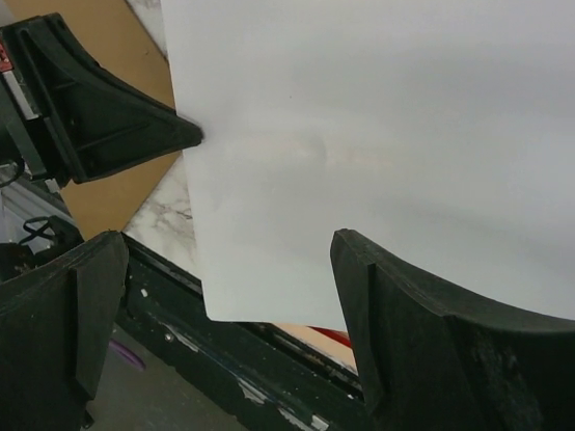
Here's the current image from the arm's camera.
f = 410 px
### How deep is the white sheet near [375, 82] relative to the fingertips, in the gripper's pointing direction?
Something like 14.1cm.

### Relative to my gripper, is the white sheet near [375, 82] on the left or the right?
Should be right.

